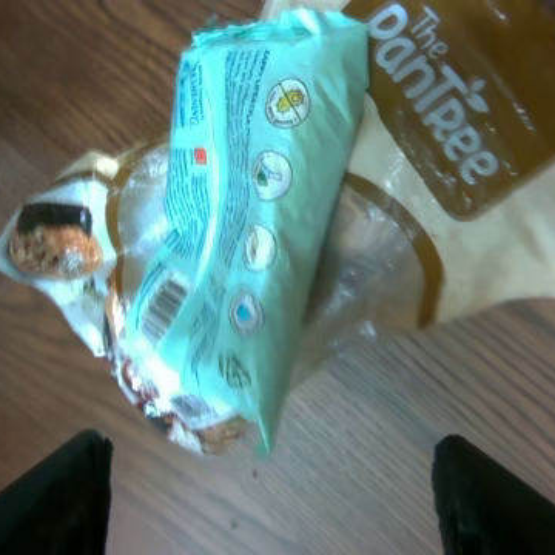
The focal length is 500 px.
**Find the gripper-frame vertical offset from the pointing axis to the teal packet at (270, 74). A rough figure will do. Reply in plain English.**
The TCP, moving up or down in the tool frame to center on the teal packet at (270, 74), needs to go 0.06 metres up.

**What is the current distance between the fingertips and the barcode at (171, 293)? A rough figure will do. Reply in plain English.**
The distance from the fingertips to the barcode at (171, 293) is 0.09 metres.

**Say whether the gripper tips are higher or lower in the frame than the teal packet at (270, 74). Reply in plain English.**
In the frame, the gripper tips appear lower than the teal packet at (270, 74).

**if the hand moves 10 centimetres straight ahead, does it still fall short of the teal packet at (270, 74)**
no

